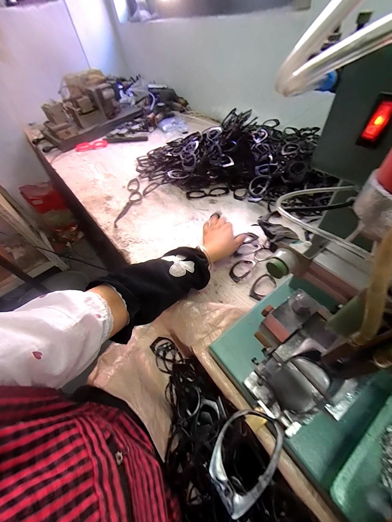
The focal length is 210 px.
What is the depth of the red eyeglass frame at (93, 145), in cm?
98.9
